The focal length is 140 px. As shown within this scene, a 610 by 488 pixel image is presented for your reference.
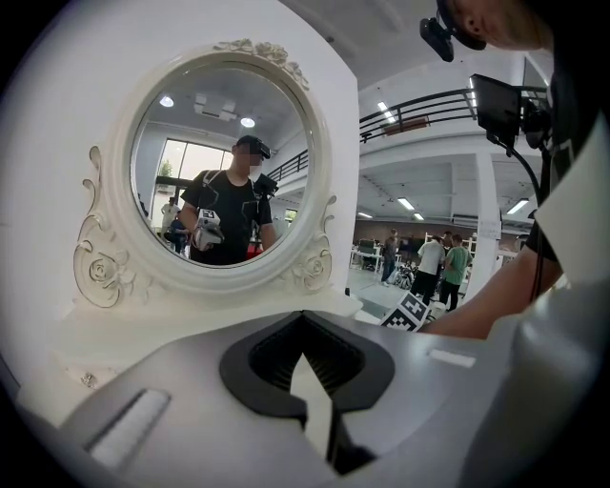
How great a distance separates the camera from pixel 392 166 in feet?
6.98

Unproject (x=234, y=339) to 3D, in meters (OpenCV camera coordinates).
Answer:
(-0.035, 0.052, 0.064)

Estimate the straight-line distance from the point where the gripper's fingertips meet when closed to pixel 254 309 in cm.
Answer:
27.5

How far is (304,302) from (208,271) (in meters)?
0.27

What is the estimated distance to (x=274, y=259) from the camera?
0.35 metres

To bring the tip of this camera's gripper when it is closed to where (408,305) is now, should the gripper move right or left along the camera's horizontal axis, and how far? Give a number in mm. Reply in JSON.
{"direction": "right", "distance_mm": 201}

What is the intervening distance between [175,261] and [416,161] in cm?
286.5

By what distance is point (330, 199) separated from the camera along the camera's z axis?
1.399ft

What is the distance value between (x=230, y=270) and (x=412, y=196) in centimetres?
483.3

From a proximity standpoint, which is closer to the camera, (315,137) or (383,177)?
(315,137)

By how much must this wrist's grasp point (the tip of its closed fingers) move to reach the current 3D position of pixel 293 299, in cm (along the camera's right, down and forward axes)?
(-3.1, 11.6, 28.9)

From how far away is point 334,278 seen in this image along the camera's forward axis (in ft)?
1.79

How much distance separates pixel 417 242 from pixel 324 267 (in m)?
5.65

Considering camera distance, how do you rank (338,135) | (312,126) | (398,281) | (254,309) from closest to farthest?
(254,309) → (312,126) → (338,135) → (398,281)

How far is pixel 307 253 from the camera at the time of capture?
0.41 m

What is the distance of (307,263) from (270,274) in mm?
120

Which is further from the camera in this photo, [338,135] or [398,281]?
[398,281]

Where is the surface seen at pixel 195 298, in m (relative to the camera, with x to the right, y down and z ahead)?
(-0.220, 0.121, 0.251)

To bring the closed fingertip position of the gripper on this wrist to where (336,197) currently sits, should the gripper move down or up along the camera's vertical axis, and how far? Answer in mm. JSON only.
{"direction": "up", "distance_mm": 204}

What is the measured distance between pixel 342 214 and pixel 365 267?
17.168ft

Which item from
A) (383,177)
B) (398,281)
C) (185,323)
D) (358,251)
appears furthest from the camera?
(358,251)

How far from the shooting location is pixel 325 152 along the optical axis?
1.296 feet

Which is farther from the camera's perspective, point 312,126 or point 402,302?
point 312,126

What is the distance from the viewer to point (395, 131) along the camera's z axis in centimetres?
200.8

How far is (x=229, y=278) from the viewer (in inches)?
11.00

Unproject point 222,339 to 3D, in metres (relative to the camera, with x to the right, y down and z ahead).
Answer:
(-0.041, 0.052, 0.062)

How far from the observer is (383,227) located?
15.872 feet
